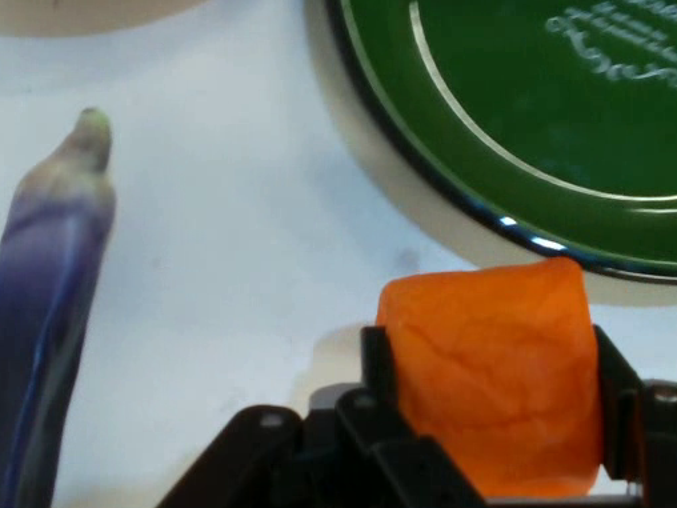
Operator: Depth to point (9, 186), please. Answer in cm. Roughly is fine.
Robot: About 29 cm from the camera.
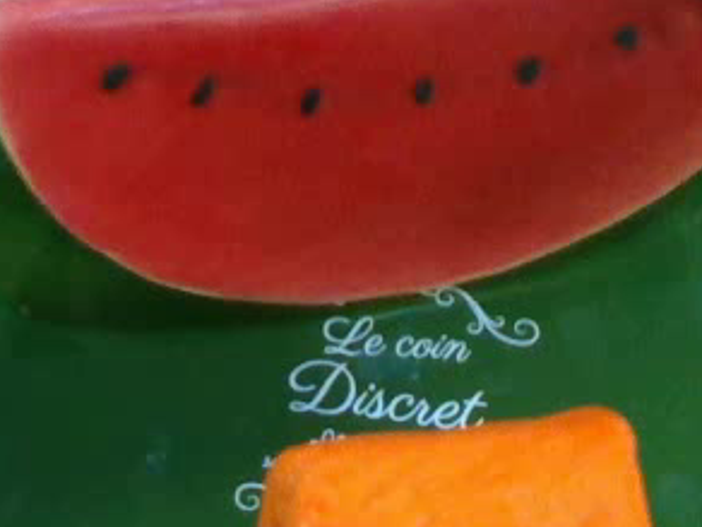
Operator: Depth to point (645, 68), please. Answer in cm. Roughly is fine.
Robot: About 26 cm from the camera.
